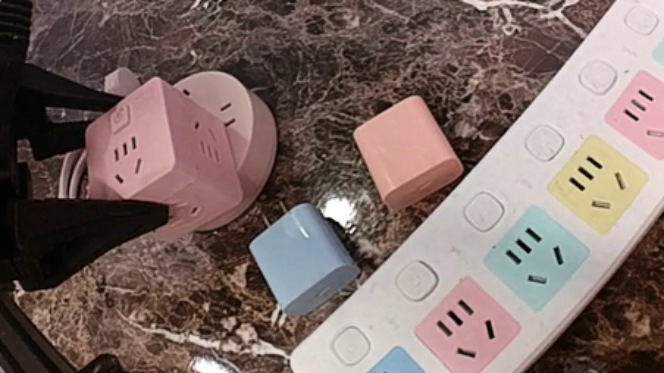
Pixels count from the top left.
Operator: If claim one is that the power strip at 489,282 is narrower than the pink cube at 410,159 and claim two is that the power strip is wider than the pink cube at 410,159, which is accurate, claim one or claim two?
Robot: claim two
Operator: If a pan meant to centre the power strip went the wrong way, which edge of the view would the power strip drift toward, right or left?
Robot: right
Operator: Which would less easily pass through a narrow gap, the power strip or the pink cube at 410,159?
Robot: the power strip
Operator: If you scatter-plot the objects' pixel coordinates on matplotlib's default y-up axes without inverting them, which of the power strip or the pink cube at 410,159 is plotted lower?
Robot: the pink cube
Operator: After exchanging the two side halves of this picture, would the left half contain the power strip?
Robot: yes
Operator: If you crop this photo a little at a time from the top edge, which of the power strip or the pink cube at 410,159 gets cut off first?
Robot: the pink cube
